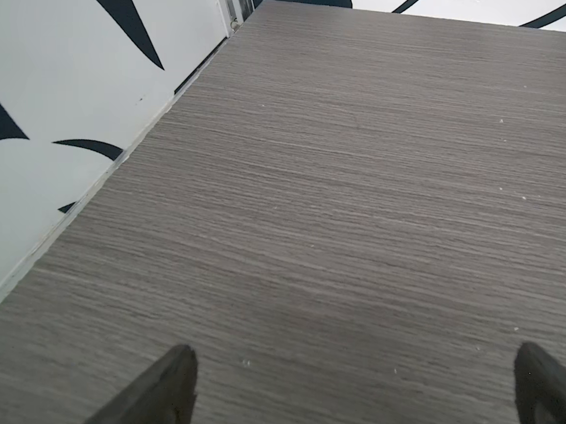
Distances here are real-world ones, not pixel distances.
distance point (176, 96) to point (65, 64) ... 12.6cm.
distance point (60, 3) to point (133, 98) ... 9.3cm.
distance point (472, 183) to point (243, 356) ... 17.4cm.
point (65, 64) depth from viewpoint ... 29.1cm.
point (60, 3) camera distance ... 27.7cm.
